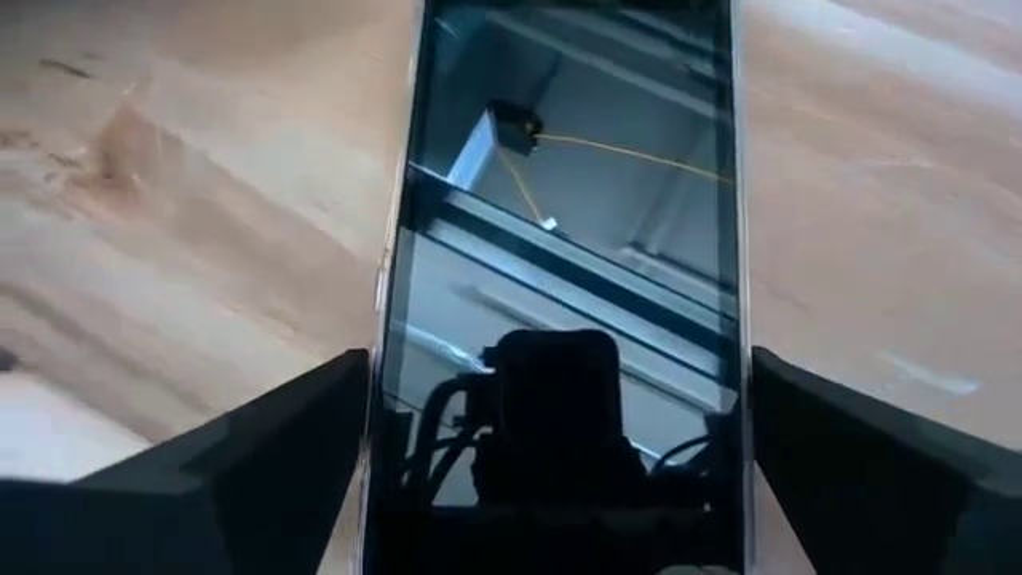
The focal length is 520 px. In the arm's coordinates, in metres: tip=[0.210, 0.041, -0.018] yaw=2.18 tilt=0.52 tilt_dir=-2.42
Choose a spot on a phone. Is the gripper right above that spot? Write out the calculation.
Phone: at (559, 240)
Spot straight below the gripper: (557, 377)
Gap right in the image ≈ 0.001 m
Gap up in the image ≈ 0.031 m
Image right, in the arm's axes = (cos(yaw), sin(yaw)) = (cos(2.18), sin(2.18)) = (-0.572, 0.820)
Image up, in the arm's axes = (-sin(yaw), cos(yaw)) = (-0.820, -0.572)
Move = gap right × image right + gap up × image up = 0.001 × (-0.572, 0.820) + 0.031 × (-0.820, -0.572) = (-0.026, -0.017) m
Target = tip + move = (0.210, 0.041) + (-0.026, -0.017) = (0.184, 0.024) m
Length of the move = √((-0.026)² + (-0.017)²) = 0.031 m
Lined up (within 0.02 m)? 0.031 ≥ 0.02, so no
